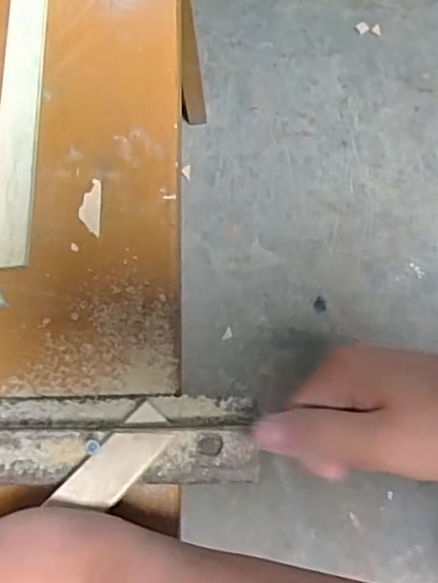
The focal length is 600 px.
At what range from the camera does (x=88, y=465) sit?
0.331 m

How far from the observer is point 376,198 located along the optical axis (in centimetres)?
126.2

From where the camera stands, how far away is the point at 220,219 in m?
1.272

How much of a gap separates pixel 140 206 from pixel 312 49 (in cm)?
111.9

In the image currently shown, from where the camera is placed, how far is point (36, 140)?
0.418m

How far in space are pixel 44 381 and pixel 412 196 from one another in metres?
1.059

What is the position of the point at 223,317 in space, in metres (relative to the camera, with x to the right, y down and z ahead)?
(0.009, 0.052, 1.189)

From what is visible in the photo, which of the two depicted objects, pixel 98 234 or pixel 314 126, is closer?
pixel 98 234

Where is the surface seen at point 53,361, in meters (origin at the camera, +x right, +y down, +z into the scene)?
(-0.102, 0.043, 0.376)

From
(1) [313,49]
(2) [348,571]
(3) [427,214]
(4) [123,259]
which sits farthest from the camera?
(1) [313,49]

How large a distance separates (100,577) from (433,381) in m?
0.182

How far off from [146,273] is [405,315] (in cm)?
89.8

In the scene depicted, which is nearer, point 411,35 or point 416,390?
point 416,390

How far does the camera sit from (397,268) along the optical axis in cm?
121.3

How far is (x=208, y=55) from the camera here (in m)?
1.355

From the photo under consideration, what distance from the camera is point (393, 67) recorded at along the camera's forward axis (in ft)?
4.448

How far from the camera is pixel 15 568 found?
277mm

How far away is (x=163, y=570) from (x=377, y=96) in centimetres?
127.5

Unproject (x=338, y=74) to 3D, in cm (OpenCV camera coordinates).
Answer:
(27.5, -50.3, 135.5)

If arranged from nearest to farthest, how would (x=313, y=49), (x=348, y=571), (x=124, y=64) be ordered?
(x=124, y=64) → (x=348, y=571) → (x=313, y=49)

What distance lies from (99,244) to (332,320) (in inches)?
33.65

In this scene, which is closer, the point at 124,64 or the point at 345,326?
the point at 124,64

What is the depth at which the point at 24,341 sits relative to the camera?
381 millimetres
